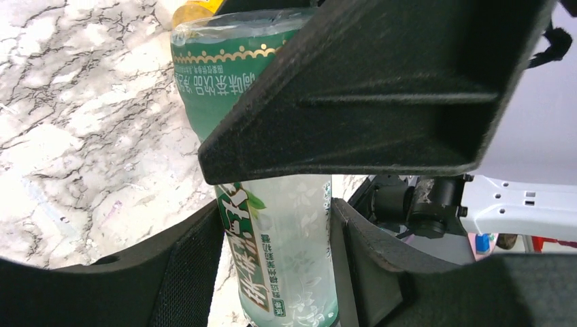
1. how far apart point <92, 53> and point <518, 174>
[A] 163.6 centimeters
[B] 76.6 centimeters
[B] 76.6 centimeters
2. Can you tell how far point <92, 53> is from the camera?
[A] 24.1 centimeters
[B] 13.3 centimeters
[A] 24.1 centimeters
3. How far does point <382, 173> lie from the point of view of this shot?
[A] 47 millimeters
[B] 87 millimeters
[B] 87 millimeters
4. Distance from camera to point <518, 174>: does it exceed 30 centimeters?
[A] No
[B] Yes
[B] Yes
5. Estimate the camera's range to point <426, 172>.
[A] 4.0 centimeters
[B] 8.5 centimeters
[B] 8.5 centimeters
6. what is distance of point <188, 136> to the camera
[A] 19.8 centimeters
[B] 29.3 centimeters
[B] 29.3 centimeters
